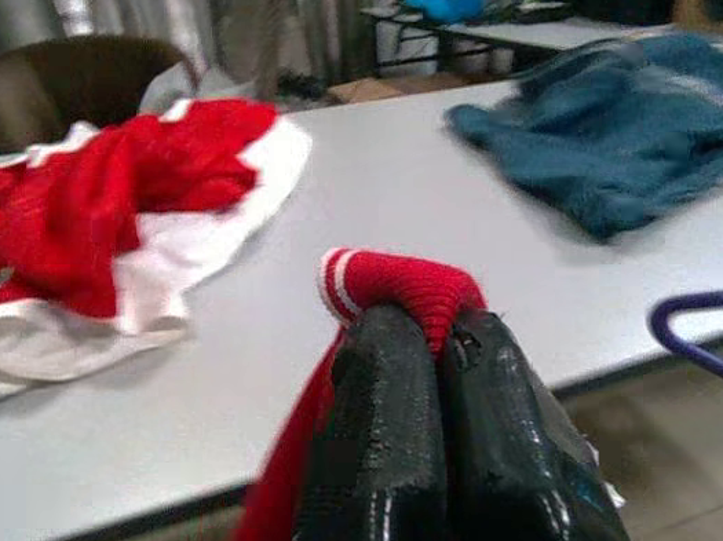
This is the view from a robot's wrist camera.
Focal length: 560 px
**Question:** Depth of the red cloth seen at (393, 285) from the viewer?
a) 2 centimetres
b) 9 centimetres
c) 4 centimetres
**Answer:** b

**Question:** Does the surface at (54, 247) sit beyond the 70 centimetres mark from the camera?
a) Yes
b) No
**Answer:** b

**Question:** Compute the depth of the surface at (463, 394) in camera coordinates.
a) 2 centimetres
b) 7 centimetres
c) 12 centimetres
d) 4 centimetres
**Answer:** b

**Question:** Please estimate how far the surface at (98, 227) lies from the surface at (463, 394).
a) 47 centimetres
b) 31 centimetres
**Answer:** b

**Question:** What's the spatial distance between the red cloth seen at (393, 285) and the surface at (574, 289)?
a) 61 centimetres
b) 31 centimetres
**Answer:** b

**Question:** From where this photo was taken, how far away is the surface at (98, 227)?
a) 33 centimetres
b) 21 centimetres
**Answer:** a

